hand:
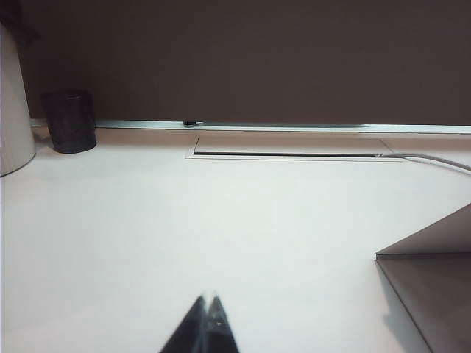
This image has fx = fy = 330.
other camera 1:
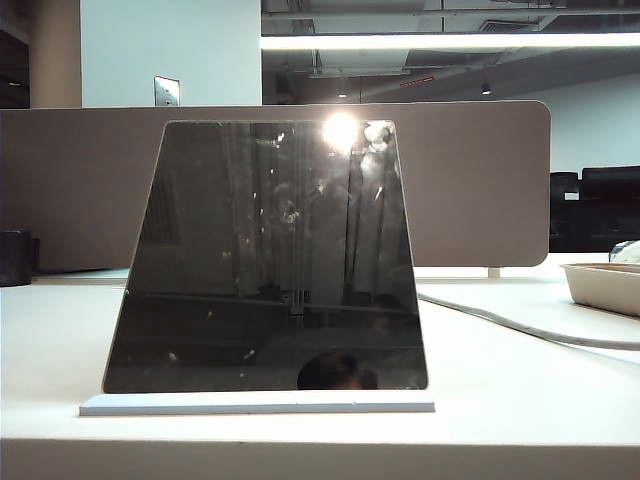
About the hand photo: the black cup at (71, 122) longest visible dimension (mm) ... 112
